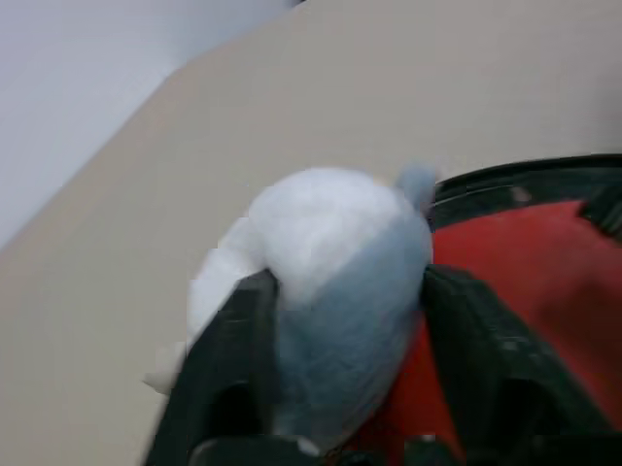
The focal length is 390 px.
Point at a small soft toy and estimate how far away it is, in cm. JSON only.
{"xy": [344, 238], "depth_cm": 8.6}
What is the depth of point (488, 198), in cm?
15.8
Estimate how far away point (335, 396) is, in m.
0.089
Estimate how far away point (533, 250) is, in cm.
13.2
